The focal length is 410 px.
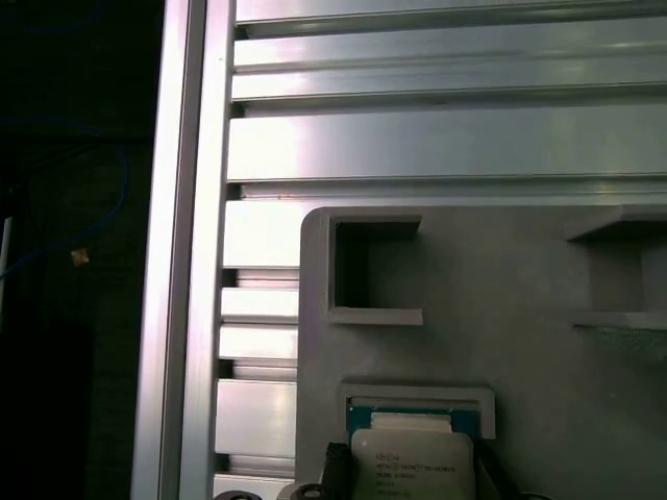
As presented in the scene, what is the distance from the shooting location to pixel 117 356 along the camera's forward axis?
107.1 cm

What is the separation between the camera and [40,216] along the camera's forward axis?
3.649 feet

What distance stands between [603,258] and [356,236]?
0.101 metres

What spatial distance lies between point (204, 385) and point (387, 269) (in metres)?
0.092

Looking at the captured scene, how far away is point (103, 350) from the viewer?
107.2 cm

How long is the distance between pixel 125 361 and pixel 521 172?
1.131 meters

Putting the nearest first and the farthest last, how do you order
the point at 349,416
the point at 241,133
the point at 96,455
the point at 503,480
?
the point at 503,480 < the point at 349,416 < the point at 241,133 < the point at 96,455

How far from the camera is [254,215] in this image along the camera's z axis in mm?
191

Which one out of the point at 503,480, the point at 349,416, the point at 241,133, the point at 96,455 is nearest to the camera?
the point at 503,480

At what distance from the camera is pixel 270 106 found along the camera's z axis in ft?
0.657

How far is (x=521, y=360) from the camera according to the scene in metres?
0.166

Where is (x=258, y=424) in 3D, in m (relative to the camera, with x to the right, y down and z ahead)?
(-0.031, 0.073, 0.177)

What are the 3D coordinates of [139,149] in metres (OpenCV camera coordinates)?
(-0.523, -0.289, 1.113)

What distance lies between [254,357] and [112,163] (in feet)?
3.705

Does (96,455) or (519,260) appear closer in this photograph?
(519,260)

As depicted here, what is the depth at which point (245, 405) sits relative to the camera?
0.178 m

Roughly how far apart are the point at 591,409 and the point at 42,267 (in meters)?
1.282

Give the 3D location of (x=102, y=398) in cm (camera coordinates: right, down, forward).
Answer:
(-59.5, 37.0, 106.1)

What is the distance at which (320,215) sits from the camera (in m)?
0.175

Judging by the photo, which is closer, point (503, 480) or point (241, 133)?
point (503, 480)

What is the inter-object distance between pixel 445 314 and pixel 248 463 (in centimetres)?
10.6

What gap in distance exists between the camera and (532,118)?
0.177 metres

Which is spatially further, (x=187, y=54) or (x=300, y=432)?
(x=187, y=54)
